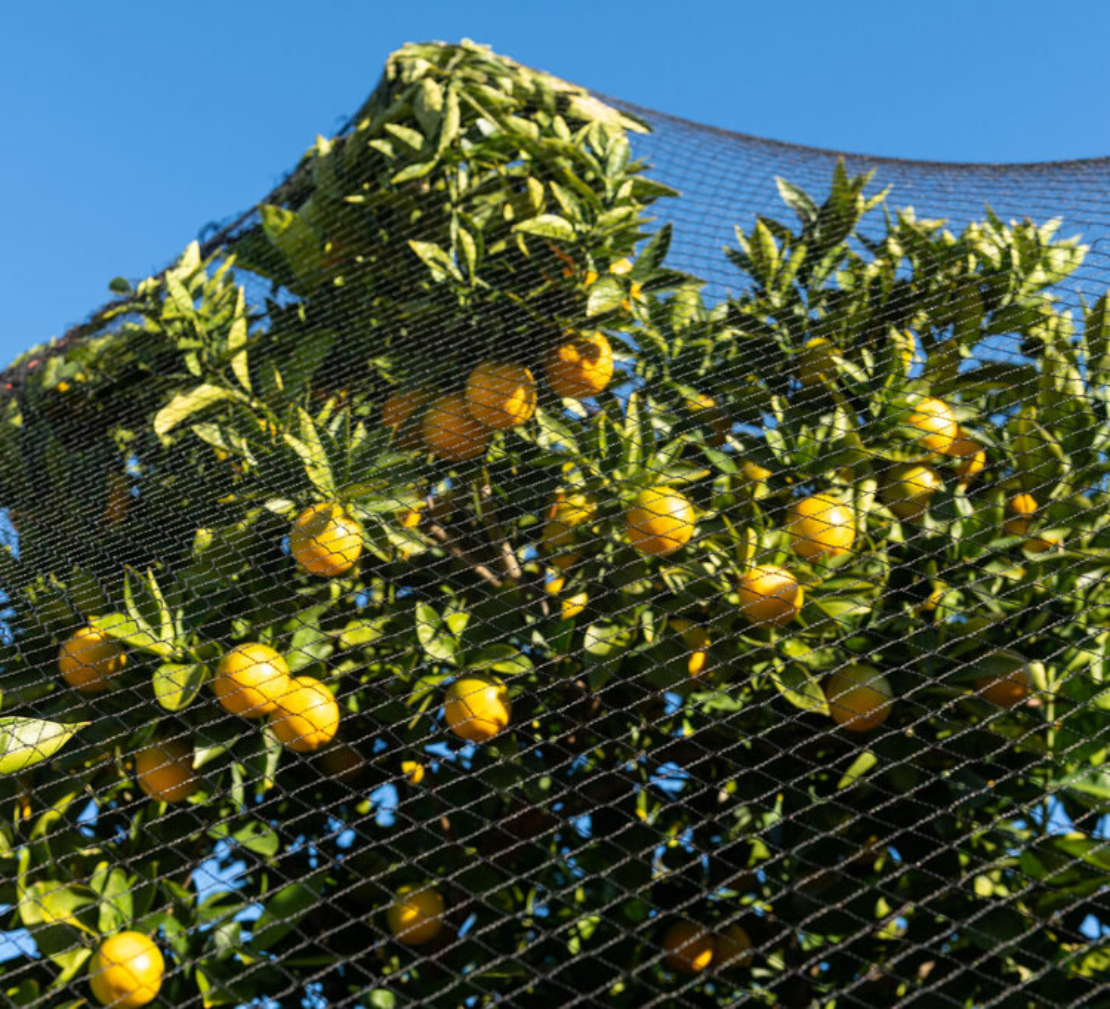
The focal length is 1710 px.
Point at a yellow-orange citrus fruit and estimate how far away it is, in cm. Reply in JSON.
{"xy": [250, 679], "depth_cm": 149.6}
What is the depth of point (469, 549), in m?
1.696
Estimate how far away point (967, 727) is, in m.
1.474
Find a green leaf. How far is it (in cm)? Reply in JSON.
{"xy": [239, 342], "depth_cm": 186.5}
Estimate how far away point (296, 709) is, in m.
1.492
